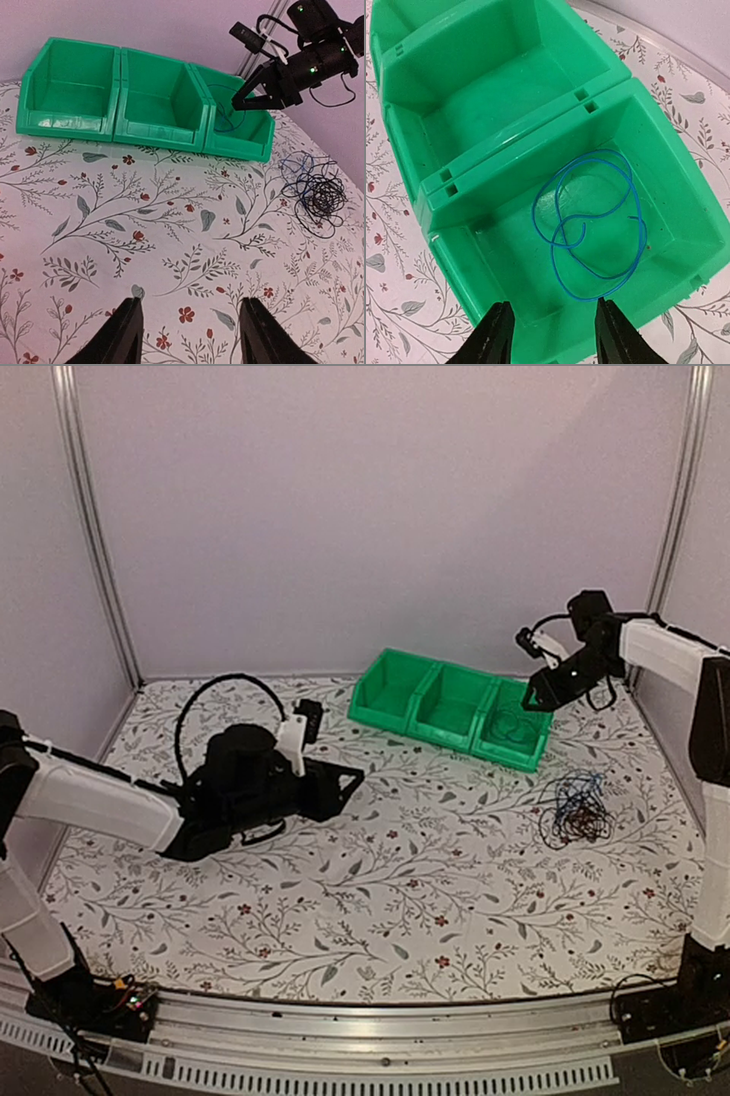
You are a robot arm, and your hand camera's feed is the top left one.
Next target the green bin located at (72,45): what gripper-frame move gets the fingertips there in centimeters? 19 cm to the left / 13 cm up / 33 cm forward
